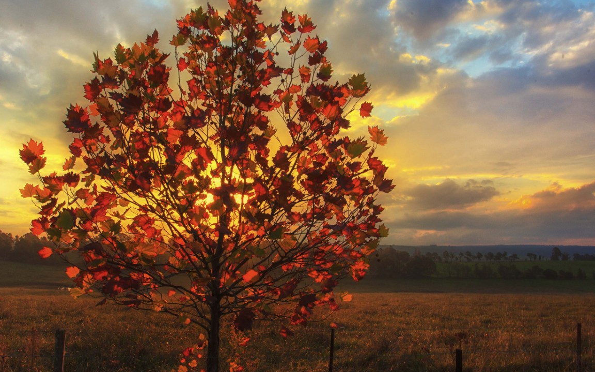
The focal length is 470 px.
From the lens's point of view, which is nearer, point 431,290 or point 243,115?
point 243,115

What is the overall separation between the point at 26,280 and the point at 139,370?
52.9 m

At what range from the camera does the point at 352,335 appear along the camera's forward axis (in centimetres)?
1844

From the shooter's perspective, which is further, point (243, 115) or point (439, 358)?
point (439, 358)

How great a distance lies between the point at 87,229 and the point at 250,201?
1387 mm

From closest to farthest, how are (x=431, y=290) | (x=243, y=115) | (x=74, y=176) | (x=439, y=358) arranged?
(x=74, y=176) < (x=243, y=115) < (x=439, y=358) < (x=431, y=290)

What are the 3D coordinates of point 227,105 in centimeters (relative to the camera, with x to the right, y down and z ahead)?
(-69, -78, 450)

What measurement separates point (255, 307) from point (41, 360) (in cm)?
1020

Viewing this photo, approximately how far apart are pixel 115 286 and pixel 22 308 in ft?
75.7

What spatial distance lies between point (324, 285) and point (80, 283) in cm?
226

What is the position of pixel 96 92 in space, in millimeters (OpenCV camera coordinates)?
(-1740, -811, 3935)

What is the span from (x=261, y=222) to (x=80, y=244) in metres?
1.60

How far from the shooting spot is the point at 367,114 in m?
4.55

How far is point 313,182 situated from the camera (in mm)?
3966

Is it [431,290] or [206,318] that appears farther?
[431,290]

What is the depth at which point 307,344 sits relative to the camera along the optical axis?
636 inches

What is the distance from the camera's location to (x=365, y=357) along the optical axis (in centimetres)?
1422

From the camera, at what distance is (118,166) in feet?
13.1

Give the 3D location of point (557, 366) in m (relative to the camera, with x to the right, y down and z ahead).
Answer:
(6.92, 4.85, 13.36)

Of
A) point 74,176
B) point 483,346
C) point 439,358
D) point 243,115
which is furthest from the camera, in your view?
point 483,346

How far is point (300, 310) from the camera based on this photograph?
15.2 feet

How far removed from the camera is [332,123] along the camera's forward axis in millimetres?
4445

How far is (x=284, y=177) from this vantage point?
3.90 m
